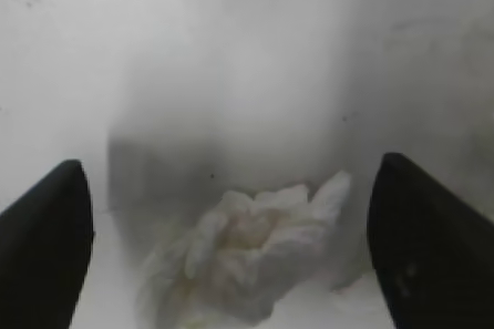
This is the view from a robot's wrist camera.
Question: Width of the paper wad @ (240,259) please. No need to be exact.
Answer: 0.05 metres

